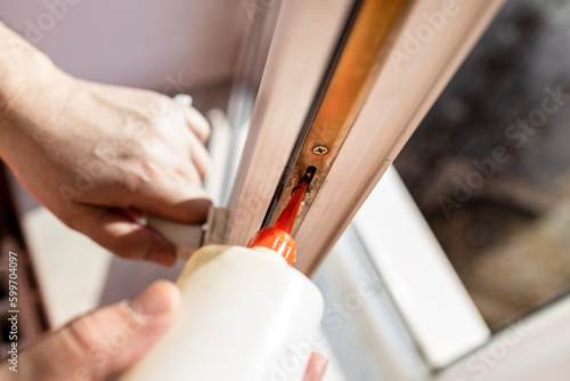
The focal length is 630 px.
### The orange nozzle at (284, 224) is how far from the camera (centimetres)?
29.9 centimetres.

